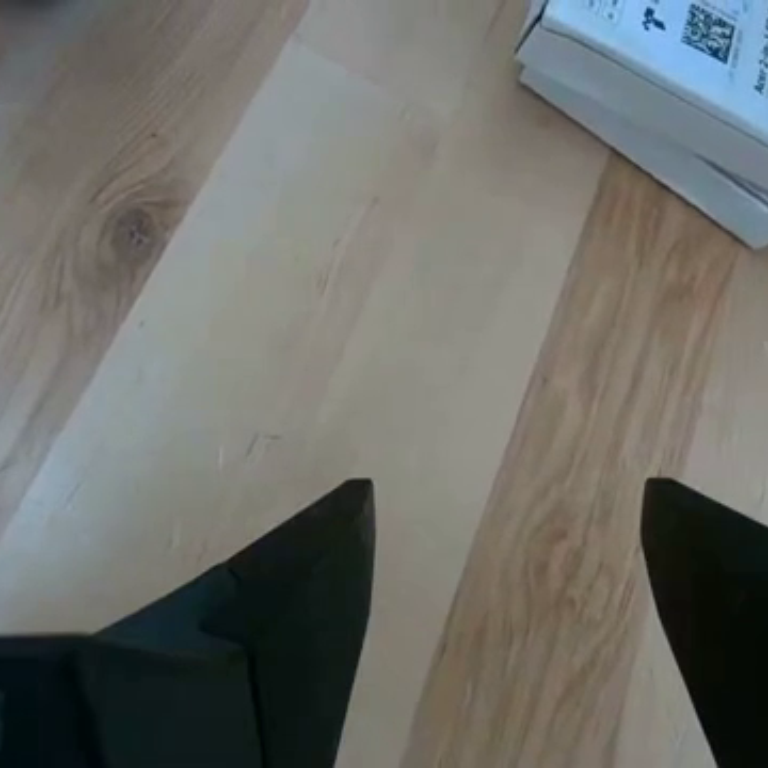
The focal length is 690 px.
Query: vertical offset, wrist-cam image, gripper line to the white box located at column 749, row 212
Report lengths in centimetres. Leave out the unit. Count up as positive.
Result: 4
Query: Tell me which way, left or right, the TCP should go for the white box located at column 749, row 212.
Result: right
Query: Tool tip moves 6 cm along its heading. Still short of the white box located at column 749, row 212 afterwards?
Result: Yes.
